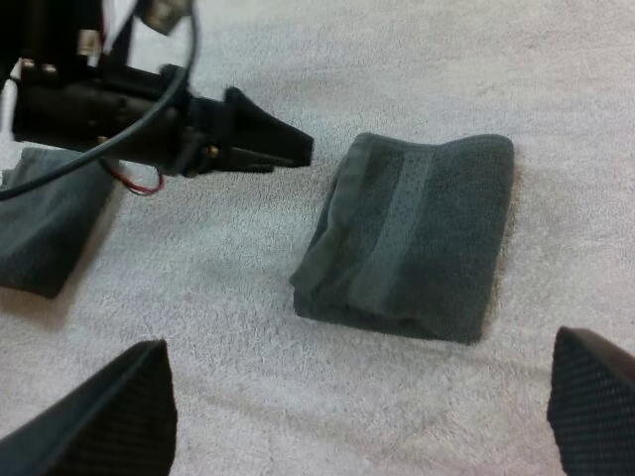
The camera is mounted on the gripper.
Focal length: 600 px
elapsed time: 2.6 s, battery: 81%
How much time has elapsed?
2.6 seconds have elapsed.
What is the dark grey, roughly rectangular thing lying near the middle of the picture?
A folded cloth
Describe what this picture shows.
A black robot gripper reaches in from the upper left over a pale surface with two dark grey folded cloths on it, and two dark, blurry shapes show at the bottom corners.
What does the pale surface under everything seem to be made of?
Soft fabric
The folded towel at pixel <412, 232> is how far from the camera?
Approx. 0.452 metres.
